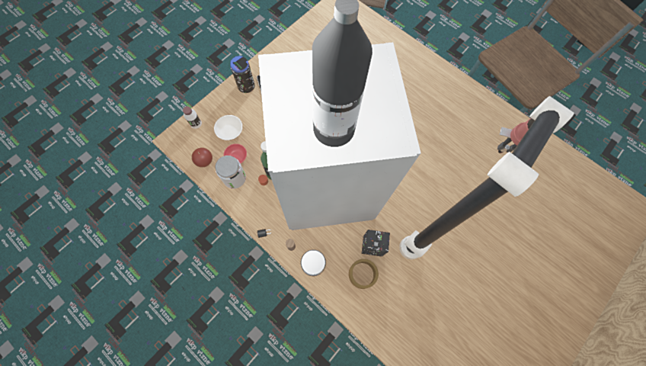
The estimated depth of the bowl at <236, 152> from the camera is 130cm.
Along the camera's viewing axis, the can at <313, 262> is 114cm out.
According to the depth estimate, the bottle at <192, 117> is 127cm from the camera.
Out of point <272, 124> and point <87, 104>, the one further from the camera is point <87, 104>.
